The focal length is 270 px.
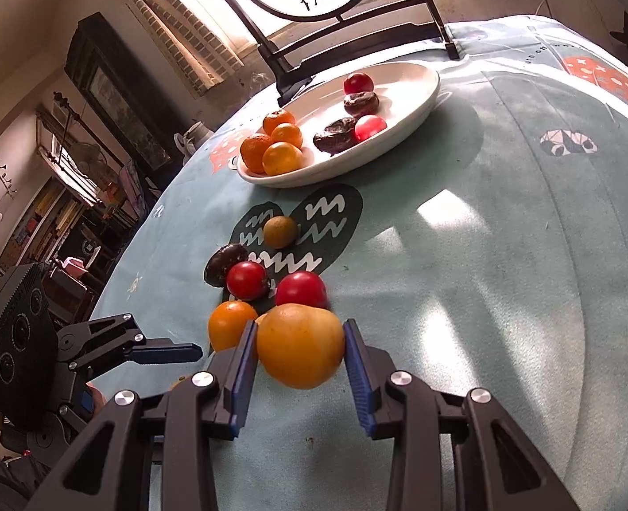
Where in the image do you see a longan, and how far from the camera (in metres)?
[280, 232], 0.211 metres

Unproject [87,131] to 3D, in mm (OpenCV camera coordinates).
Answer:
(-1824, -1017, 1462)

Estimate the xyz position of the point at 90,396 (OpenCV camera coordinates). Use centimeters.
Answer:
(-18.1, 11.5, 14.3)

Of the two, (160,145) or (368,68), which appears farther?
(160,145)

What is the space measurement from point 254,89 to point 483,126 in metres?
1.182

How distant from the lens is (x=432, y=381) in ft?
0.345

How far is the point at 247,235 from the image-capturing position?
26.8 cm

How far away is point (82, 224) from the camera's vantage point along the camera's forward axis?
3.029 metres

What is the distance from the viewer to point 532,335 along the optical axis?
0.289 ft

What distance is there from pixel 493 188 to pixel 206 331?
0.788 ft

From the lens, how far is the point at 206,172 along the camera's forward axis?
1.463 feet

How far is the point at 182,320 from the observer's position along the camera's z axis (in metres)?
0.236

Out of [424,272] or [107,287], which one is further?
[107,287]

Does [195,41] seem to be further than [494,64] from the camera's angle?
Yes

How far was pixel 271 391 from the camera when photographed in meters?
0.147

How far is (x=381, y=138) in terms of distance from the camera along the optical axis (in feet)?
0.608

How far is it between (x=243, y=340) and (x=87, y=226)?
4.606 m

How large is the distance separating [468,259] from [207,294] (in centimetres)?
21.6
